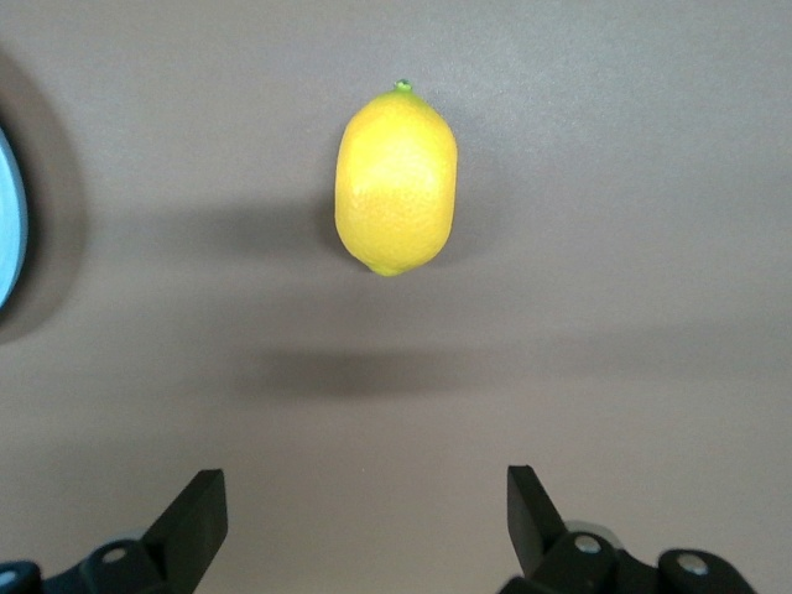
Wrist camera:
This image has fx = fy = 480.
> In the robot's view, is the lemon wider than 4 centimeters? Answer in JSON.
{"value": true}
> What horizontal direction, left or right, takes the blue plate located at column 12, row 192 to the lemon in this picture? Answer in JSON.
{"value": "right"}
